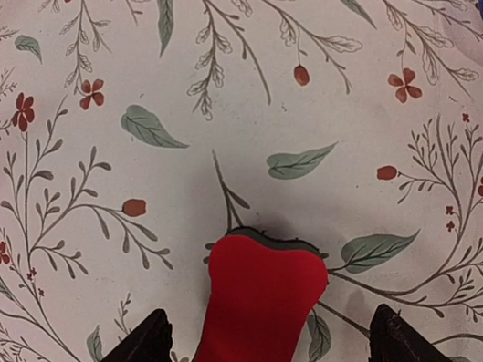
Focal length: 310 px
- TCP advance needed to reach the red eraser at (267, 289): 0.5 centimeters.
